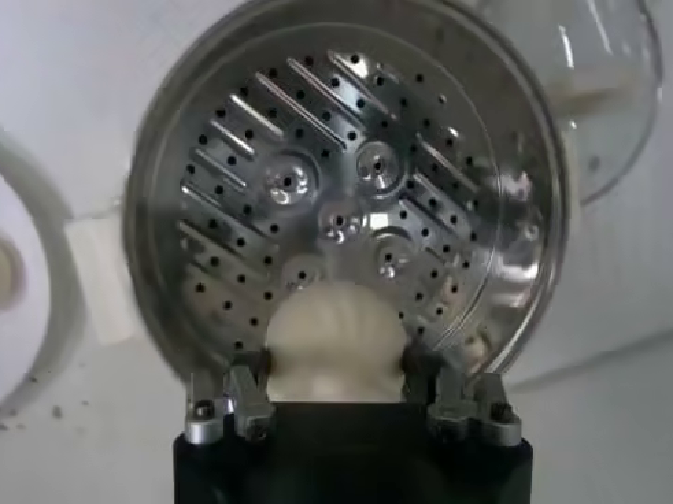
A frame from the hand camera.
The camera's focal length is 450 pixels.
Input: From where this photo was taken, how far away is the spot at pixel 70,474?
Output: About 46.8 cm
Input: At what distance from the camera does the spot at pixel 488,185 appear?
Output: About 33.7 cm
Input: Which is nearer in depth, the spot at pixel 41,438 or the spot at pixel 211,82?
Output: The spot at pixel 211,82
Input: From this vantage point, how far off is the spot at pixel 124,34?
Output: About 41.4 cm
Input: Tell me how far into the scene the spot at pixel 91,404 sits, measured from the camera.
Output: About 46.3 cm
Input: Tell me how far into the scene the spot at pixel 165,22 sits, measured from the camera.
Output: About 42.2 cm
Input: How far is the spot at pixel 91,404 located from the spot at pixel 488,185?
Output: About 44.7 cm
